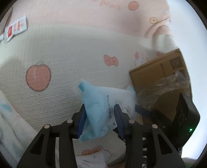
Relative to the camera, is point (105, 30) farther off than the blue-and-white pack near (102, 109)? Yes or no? yes
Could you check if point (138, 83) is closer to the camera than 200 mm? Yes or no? no
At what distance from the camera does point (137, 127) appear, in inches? 2.7 in
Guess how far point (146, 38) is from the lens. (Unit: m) 0.420 m
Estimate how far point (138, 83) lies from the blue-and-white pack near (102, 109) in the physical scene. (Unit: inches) 7.4 in
